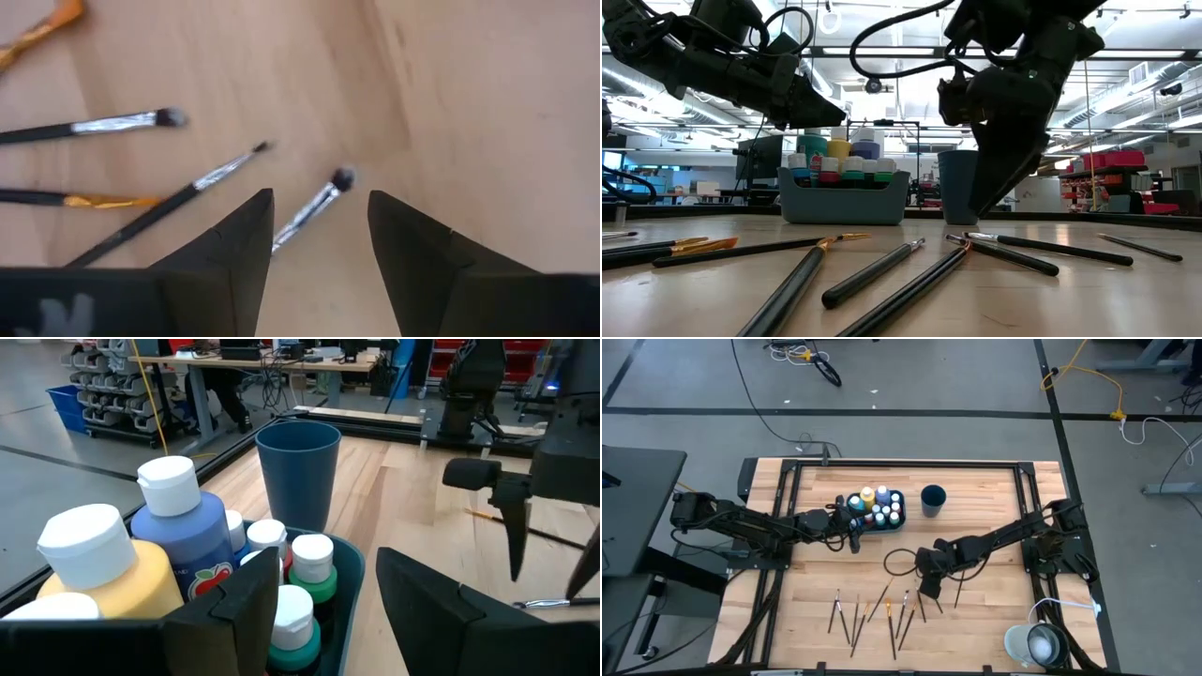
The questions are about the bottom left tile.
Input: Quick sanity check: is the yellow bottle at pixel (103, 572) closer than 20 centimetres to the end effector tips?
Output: yep
